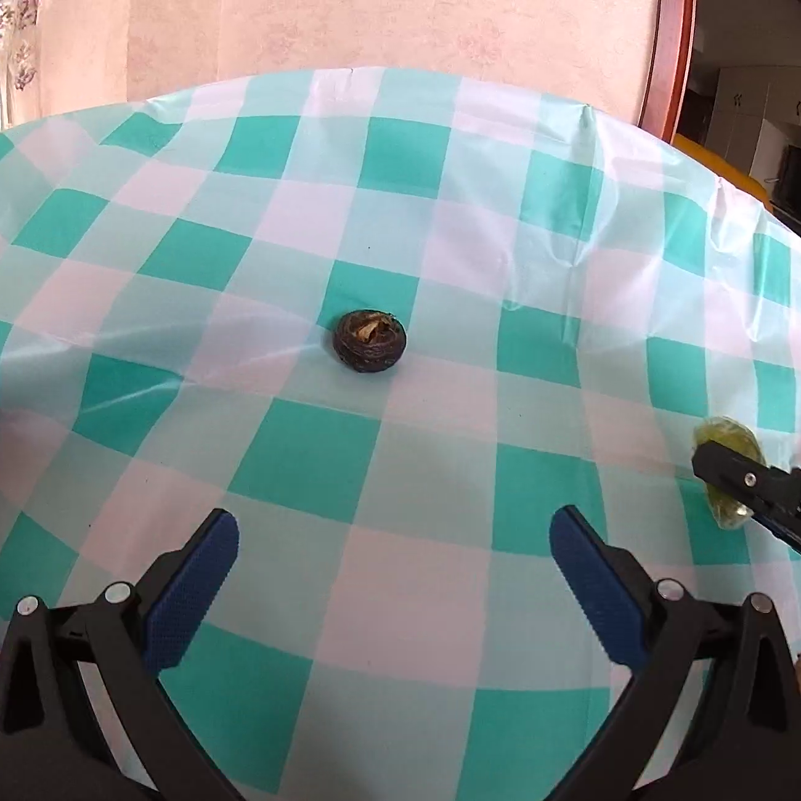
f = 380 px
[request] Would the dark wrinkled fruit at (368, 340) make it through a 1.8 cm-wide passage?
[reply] No
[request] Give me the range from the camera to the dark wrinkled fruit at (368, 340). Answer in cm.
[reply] 19.7
